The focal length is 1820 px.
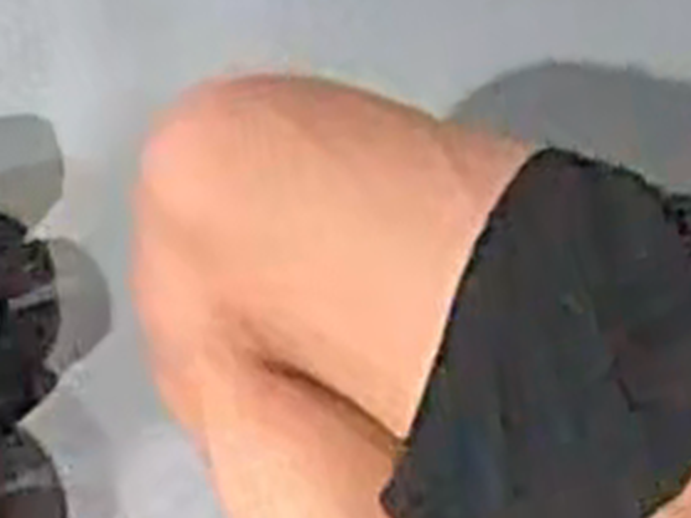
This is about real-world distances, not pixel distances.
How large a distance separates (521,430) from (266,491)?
9.1 centimetres

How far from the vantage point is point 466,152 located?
24.29 inches

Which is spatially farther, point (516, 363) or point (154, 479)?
point (154, 479)

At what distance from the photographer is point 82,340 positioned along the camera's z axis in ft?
2.611

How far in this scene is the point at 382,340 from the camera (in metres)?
0.622

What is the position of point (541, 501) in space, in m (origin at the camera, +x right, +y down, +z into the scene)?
(0.068, 0.084, 0.632)

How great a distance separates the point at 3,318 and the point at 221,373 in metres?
0.192

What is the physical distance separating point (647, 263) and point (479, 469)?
0.295 feet

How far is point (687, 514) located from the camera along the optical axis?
14.23 inches

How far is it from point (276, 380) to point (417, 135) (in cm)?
9.6

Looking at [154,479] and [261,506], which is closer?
[261,506]

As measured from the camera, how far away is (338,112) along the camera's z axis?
61.6cm

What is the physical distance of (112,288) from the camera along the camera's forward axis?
32.09 inches

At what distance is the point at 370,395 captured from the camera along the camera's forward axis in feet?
2.061

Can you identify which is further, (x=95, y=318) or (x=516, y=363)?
(x=95, y=318)

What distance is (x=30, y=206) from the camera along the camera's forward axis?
84.4cm

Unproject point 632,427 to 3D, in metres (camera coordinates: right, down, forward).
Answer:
(0.099, 0.058, 0.634)

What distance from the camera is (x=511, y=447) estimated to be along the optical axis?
0.629 metres

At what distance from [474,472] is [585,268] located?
79 mm

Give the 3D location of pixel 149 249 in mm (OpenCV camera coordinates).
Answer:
(-67, -3, 624)

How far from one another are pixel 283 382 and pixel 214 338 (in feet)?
0.093
